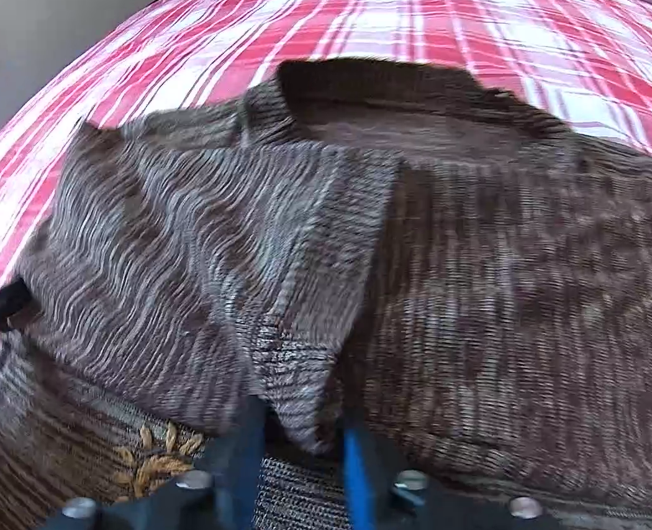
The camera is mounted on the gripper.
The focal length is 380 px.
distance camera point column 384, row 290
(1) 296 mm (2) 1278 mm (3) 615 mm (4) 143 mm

4

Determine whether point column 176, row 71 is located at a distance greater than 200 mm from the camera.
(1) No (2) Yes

2

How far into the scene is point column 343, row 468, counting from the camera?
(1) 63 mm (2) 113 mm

2

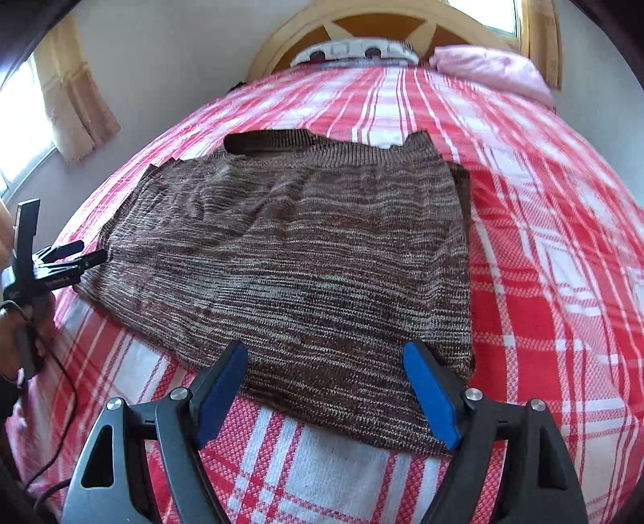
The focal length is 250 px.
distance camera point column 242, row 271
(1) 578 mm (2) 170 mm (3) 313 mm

2

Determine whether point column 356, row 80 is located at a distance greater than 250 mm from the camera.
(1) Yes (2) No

1

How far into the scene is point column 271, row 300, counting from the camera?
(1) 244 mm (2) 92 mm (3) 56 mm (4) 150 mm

4

